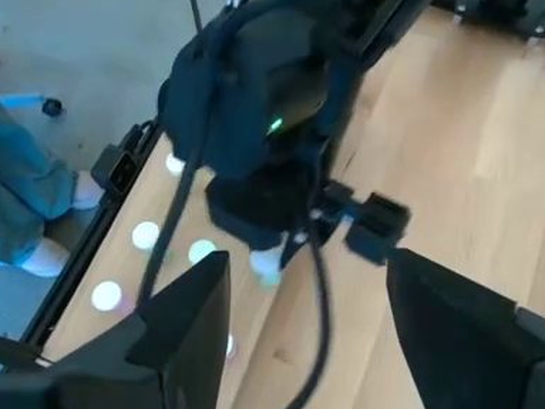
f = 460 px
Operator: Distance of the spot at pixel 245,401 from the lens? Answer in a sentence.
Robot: It's 48.0 cm away.
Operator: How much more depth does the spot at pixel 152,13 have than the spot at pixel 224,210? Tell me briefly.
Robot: Something like 157.6 cm.
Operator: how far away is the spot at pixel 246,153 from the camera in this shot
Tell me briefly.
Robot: Estimated at 23.4 cm.
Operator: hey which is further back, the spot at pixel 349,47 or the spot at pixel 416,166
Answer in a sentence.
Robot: It's the spot at pixel 416,166.
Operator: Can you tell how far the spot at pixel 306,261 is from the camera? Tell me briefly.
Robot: Looks like 53.5 cm.
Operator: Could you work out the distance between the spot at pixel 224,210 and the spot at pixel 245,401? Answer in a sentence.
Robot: It's about 28.7 cm.
